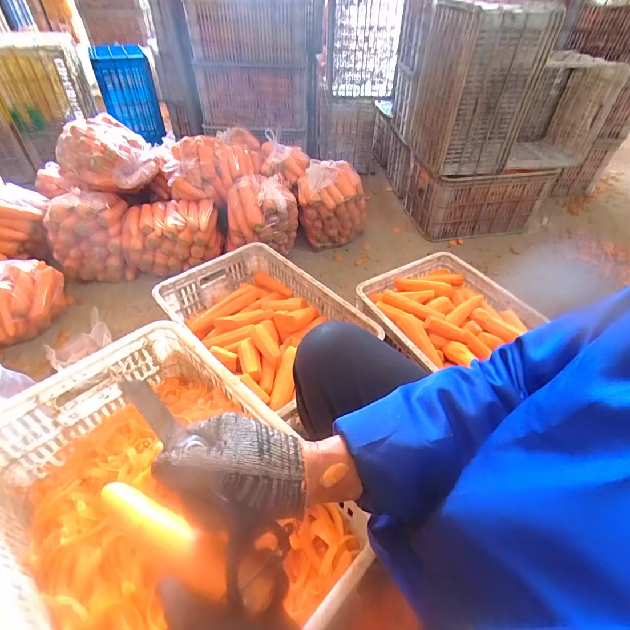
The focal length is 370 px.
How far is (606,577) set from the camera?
177 mm

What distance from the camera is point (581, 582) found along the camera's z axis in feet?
0.616

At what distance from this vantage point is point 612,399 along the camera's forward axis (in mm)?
198

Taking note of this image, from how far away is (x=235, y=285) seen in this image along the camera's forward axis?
3.703 feet

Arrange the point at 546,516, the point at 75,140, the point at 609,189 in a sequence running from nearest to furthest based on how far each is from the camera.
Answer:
the point at 546,516 < the point at 75,140 < the point at 609,189

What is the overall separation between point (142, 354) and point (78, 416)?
0.563 feet

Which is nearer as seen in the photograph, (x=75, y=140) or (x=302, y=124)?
(x=75, y=140)

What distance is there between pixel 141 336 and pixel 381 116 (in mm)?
1997

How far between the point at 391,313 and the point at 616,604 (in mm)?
728

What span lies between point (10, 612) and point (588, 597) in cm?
63.9

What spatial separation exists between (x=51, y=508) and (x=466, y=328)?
89.6 centimetres

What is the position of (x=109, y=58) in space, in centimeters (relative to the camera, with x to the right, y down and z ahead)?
(-124.8, -156.1, 222.8)

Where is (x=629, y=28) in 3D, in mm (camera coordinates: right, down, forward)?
(1113, -1014, 1297)

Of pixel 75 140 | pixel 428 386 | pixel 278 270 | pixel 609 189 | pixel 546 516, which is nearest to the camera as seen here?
pixel 546 516

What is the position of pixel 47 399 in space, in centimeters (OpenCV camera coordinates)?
(-49.8, 15.7, 68.0)

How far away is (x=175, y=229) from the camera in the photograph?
4.295 feet

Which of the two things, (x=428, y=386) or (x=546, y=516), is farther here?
(x=428, y=386)

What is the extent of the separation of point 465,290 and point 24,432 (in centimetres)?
103.2

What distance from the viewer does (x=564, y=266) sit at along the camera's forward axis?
1.426 meters

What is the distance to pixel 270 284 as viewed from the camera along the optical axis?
3.717 ft

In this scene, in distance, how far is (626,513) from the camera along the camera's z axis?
0.175m

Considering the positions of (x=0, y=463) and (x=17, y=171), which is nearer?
(x=0, y=463)

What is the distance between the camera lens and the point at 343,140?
2.231m
